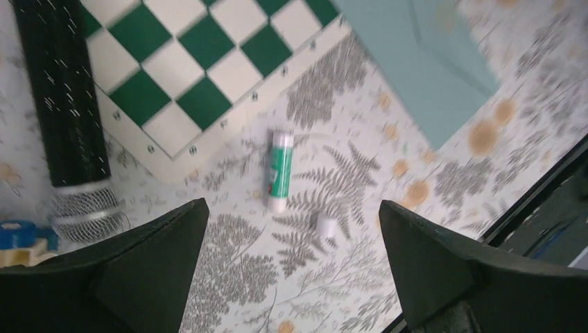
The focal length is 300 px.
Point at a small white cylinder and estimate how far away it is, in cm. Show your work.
Location: (325, 230)
Endpoints: (324, 237), (327, 215)
Size in the image = √((327 - 324)² + (237 - 215)²) = 22 px
True size ≈ 2.3 cm
Depth = focal length × true size / size in the image = 300 × 2.3 / 22 = 31.4 cm
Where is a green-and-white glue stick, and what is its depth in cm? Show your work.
Location: (282, 142)
Endpoints: (275, 211), (283, 133)
Size in the image = √((283 - 275)² + (211 - 133)²) = 78 px
True size ≈ 7.5 cm
Depth = focal length × true size / size in the image = 300 × 7.5 / 78 = 28.8 cm
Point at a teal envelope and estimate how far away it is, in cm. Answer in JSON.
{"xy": [413, 32], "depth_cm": 30.7}
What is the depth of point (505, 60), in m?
0.344
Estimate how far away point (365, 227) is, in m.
0.334
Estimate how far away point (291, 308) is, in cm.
32.8
